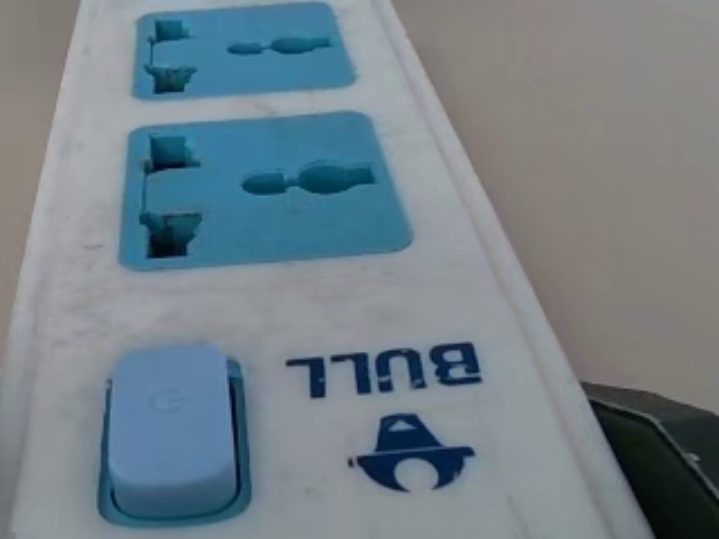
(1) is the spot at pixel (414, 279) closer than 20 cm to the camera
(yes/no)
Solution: yes
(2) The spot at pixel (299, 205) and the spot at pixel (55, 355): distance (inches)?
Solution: 1.4 in
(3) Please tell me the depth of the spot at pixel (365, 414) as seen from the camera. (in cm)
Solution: 7.8 cm
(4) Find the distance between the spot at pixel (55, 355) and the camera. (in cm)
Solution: 8.2 cm
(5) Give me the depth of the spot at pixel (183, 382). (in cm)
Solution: 7.4 cm
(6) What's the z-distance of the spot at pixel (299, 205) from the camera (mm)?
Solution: 104 mm
